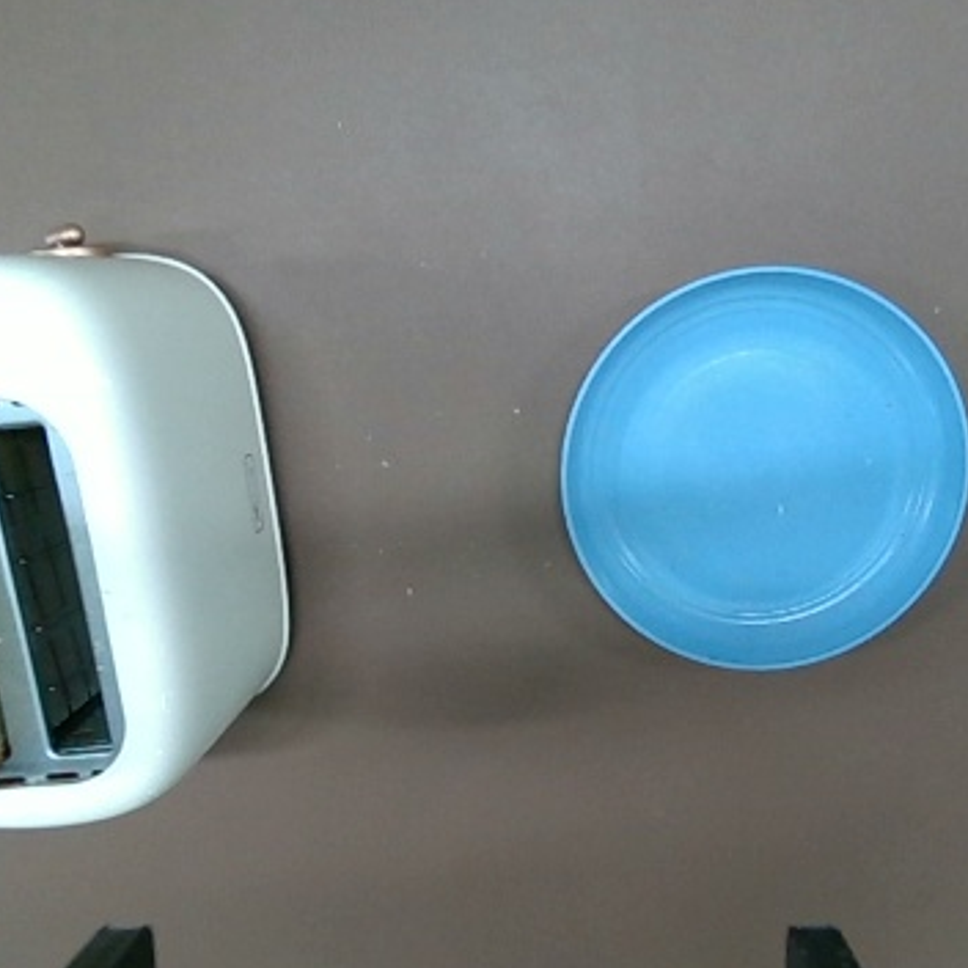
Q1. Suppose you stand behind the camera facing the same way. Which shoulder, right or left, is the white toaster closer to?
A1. left

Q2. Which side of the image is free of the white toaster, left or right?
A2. right

